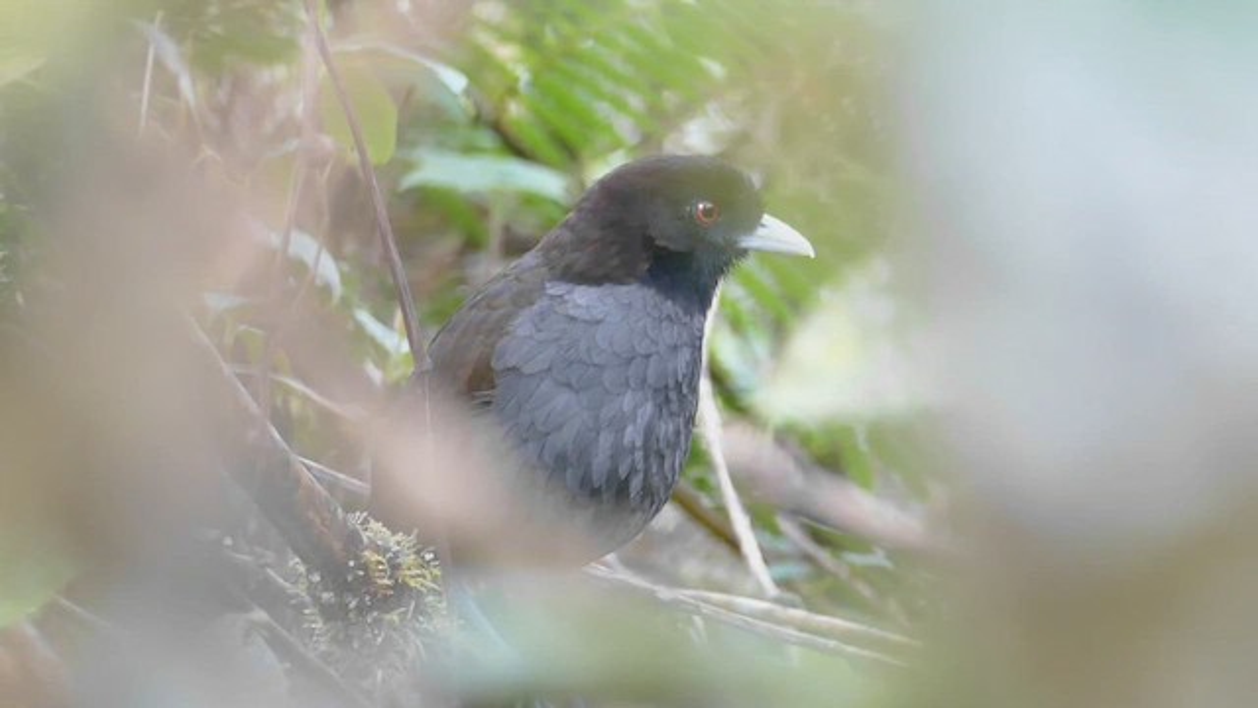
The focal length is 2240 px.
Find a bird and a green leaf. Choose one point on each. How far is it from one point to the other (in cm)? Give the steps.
Bird: at (606, 341), depth ≈ 101.1 cm
Green leaf: at (484, 174), depth ≈ 100.5 cm
Difference across the image ≈ 9.3 cm
Depth difference = 101.1 - 100.5 = 0.6 cm
Straight-line distance = sqrt(difference across the image^2 + depth difference^2) = sqrt(9.3^2 + 0.6^2) = 9.3 cm
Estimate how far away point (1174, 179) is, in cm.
42.9
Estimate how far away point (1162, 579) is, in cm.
43.5
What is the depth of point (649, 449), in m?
0.97
